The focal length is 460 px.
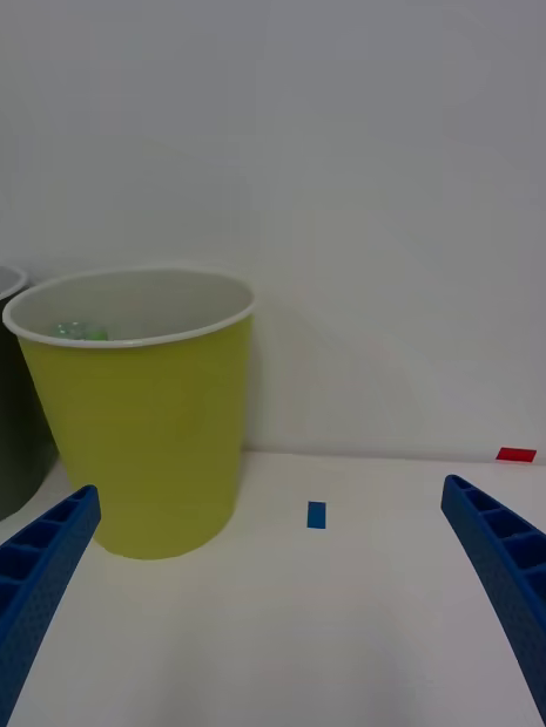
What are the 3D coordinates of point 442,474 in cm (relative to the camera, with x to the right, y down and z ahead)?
(19.9, 13.1, 54.3)

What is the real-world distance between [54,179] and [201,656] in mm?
445

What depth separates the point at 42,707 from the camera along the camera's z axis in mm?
310

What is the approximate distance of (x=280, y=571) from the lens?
41.6 centimetres

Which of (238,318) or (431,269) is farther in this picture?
(431,269)

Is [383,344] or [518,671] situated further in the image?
[383,344]

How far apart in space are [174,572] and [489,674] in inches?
10.32

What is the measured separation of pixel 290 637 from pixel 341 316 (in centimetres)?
30.6

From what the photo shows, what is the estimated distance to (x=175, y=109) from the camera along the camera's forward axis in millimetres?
416

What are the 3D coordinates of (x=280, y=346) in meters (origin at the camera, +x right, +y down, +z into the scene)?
(0.008, -0.019, 0.518)

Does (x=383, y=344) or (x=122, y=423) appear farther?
(x=383, y=344)

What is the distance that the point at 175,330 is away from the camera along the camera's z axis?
0.496 m

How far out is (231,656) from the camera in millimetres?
346

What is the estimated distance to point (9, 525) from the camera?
1.500ft

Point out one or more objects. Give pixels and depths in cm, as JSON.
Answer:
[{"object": "light green bin", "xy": [146, 443], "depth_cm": 35.4}]

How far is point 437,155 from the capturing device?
1.382 ft

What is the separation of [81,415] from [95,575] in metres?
0.165

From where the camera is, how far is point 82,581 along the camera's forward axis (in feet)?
1.314
